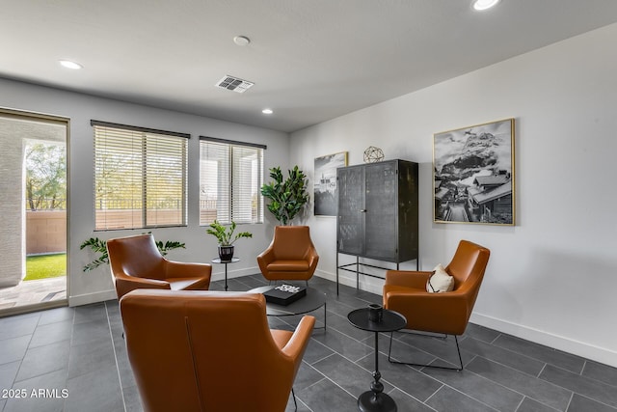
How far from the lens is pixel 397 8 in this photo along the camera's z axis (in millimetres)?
2102

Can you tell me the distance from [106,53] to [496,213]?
4.23m

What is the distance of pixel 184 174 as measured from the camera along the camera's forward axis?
455 cm

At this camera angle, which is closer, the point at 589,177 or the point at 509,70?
the point at 589,177

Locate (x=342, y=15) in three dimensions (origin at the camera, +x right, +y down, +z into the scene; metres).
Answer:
(0.27, -1.50, 2.20)

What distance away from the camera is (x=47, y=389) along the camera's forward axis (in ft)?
6.56

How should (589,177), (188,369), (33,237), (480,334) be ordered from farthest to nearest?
(33,237)
(480,334)
(589,177)
(188,369)

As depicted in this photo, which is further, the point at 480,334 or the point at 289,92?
the point at 289,92

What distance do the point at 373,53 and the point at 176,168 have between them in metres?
3.38

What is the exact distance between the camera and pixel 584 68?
243 cm

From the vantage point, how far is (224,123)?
4945mm

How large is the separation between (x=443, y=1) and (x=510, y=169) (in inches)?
67.6

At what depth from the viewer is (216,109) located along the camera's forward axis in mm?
4363

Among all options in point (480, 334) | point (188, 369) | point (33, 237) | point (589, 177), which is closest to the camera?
point (188, 369)

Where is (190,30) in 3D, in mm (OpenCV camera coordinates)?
(-1007, -1496, 2375)

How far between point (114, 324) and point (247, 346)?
280 cm

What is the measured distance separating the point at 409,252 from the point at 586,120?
2.06 metres

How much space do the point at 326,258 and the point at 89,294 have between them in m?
3.46

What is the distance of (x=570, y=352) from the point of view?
246cm

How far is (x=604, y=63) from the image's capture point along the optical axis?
234 centimetres

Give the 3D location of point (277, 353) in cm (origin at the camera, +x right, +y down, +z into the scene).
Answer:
(-14, 65, 124)

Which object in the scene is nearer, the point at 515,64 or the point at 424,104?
the point at 515,64

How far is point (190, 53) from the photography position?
274 cm
